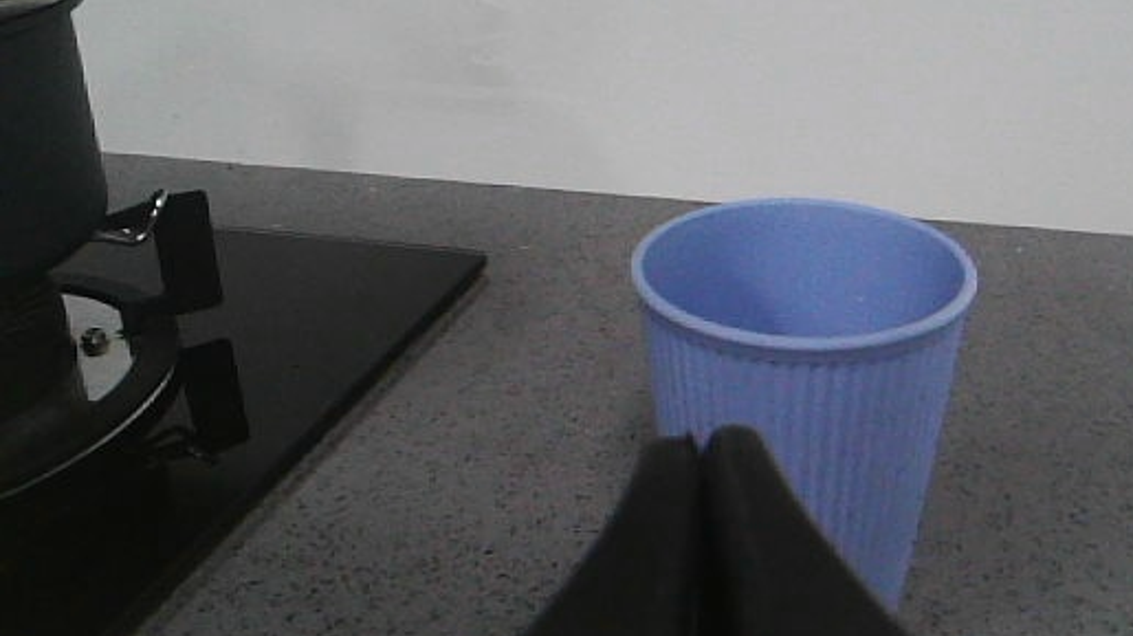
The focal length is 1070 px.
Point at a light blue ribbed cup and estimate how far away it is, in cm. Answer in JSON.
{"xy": [804, 318], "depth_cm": 29.8}
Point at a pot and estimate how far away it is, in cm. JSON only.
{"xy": [51, 163], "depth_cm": 34.0}
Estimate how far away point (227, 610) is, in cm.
30.2
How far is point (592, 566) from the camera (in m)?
0.085
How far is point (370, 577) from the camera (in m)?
0.314
